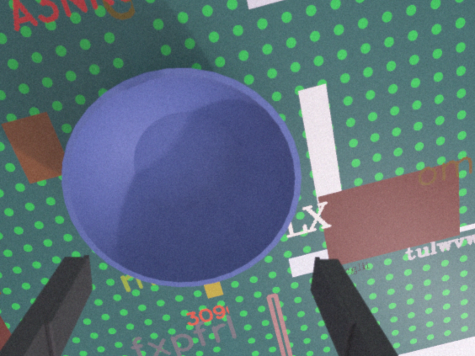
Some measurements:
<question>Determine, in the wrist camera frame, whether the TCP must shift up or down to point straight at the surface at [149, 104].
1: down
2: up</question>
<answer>2</answer>
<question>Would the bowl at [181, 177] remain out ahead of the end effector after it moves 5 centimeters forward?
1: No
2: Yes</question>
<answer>2</answer>
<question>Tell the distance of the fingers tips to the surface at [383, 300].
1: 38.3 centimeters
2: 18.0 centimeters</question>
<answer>2</answer>
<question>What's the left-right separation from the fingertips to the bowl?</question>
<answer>1.3 centimeters left.</answer>
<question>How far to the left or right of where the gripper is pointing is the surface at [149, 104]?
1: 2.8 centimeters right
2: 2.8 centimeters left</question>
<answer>2</answer>
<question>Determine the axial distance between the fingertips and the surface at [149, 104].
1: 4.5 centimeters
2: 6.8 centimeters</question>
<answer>2</answer>
